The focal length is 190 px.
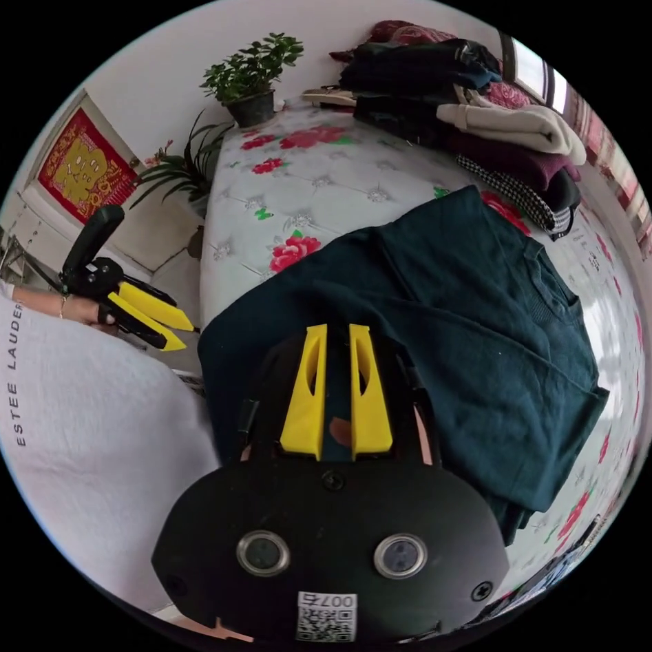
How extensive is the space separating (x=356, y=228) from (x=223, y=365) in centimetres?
23.4

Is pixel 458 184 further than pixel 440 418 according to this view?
Yes

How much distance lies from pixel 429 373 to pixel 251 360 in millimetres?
171

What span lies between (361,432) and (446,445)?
0.135m

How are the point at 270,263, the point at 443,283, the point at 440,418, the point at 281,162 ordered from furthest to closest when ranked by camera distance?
the point at 281,162 > the point at 270,263 > the point at 443,283 > the point at 440,418

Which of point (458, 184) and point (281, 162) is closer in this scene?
point (458, 184)

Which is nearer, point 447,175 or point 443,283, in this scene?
point 443,283

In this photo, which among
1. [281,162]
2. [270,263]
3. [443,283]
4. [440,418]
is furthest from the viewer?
[281,162]

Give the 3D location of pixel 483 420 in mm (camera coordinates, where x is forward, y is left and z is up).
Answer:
(128, -144, -85)

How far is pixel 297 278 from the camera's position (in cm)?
20.4

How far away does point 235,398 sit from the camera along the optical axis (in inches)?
7.03

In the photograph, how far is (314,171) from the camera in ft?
0.977

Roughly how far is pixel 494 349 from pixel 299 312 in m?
0.202

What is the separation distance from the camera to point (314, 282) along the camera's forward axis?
0.647 feet

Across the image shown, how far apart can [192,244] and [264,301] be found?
1.018 m

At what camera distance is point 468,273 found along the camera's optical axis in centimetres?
17.5

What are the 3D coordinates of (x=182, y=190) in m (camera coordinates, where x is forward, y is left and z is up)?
(0.720, 0.771, 0.736)

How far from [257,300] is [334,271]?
89mm

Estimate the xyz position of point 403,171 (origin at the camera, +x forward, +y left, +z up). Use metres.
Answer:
(0.273, -0.140, 0.284)

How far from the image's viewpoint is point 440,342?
0.161 m

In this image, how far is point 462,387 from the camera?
0.143 meters

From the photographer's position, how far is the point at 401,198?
0.248 meters

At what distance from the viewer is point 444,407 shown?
138 millimetres
